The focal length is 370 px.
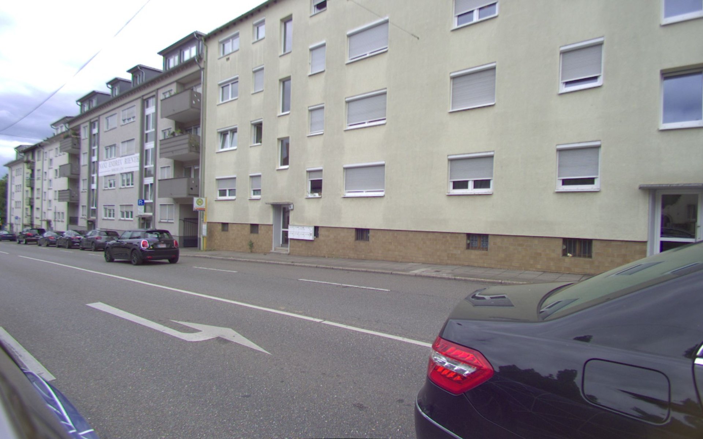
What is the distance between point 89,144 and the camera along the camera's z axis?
37828mm

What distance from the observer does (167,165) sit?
88.7 feet

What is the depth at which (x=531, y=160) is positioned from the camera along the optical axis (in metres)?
11.4

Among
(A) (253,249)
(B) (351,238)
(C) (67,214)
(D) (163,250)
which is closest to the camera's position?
(D) (163,250)

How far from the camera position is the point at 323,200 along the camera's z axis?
16.9 meters

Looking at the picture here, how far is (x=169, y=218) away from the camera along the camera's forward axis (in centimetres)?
2683

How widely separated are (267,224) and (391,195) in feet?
25.8

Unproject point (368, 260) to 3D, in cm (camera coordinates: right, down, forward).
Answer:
(94, 172, 1531)

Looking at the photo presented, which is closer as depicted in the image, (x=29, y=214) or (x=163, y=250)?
(x=163, y=250)

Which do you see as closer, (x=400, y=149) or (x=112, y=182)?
(x=400, y=149)

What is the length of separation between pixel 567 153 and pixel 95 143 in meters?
42.1

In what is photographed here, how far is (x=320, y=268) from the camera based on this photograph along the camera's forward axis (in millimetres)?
13959

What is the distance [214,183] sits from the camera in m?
22.8

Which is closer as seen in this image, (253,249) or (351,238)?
(351,238)

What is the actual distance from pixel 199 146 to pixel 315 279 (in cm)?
1722

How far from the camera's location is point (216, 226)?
2266 cm

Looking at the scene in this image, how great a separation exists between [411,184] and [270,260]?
7.32 metres

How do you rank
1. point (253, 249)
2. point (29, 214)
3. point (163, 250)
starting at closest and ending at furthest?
point (163, 250), point (253, 249), point (29, 214)

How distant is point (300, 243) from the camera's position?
1792cm

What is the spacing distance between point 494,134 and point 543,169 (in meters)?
1.92

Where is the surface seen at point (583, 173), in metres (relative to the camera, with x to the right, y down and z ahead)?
(6.94, -1.26, 10.67)

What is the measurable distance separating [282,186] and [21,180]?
63.3 meters

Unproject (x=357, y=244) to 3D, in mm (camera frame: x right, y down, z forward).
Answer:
(490, 1112, 15720)
